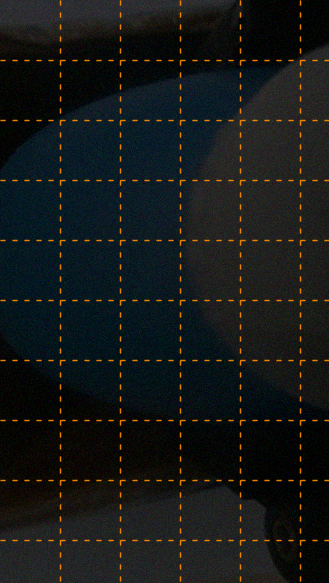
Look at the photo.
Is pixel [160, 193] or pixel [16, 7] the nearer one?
pixel [160, 193]
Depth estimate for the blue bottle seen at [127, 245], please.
about 7.1 cm
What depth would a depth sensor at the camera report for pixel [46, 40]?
about 9.7 cm
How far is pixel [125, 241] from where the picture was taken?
about 7.1 cm
